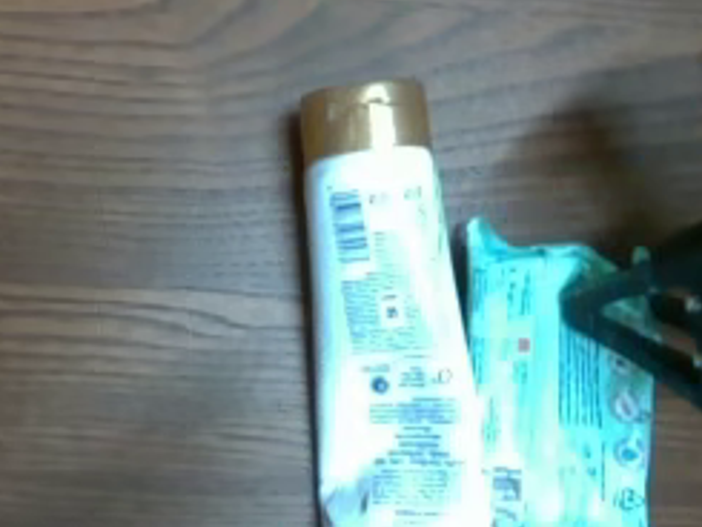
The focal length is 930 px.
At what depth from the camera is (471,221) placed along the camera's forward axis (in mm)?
369

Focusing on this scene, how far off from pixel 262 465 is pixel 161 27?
6.97 inches

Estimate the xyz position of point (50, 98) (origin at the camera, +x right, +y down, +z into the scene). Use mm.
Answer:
(-117, -64, 356)

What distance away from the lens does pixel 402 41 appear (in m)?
0.386

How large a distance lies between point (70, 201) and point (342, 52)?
12.4 cm

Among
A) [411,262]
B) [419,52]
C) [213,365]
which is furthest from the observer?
[419,52]

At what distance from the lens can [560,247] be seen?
0.366m

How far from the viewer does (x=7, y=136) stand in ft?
1.153

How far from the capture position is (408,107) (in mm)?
339

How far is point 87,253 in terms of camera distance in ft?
1.161

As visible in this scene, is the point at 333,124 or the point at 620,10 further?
the point at 620,10

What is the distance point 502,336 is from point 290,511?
0.351 ft

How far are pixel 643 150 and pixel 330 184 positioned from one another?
14.7cm

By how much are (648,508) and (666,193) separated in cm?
13.2

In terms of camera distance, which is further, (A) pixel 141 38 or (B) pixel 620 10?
(B) pixel 620 10

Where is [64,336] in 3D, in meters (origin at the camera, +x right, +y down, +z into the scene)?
(-0.111, 0.028, 0.350)

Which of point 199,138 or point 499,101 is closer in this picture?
point 199,138

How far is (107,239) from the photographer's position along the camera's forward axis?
0.356 metres

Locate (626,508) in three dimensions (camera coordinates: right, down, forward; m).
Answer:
(0.104, 0.094, 0.360)

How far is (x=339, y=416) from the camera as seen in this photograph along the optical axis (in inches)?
13.67

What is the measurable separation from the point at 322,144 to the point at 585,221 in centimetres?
12.4

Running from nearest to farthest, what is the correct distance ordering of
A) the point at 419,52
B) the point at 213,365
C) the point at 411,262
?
the point at 411,262 < the point at 213,365 < the point at 419,52

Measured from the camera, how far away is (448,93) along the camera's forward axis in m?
0.388
